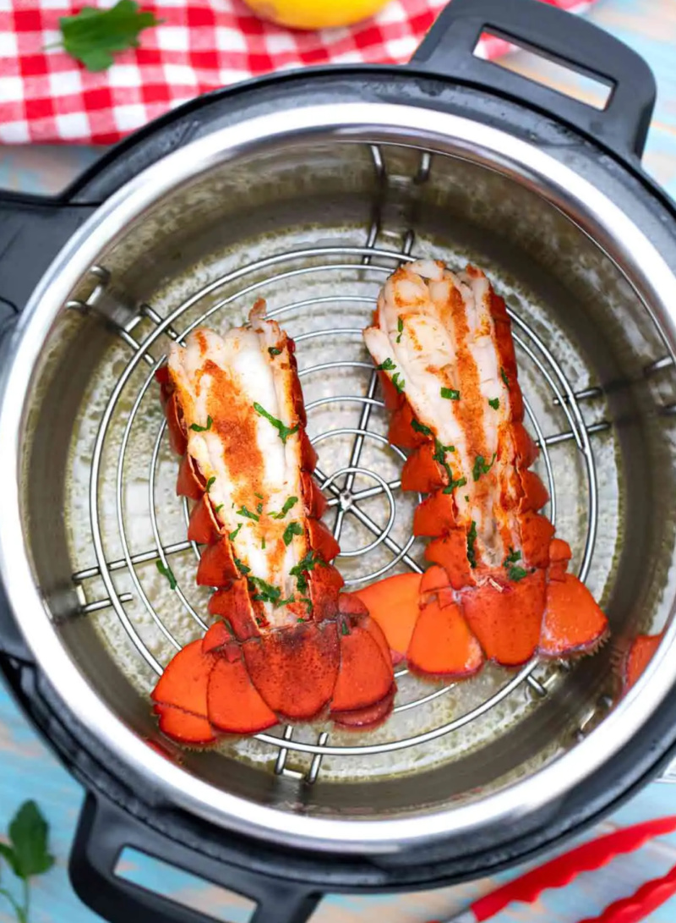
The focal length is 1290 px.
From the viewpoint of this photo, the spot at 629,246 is 15.3 in away.
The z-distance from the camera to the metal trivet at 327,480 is 18.1 in.
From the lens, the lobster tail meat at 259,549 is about 17.3 in away.
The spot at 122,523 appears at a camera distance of 17.9 in.
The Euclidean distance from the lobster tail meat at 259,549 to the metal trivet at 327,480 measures 1.5 in.
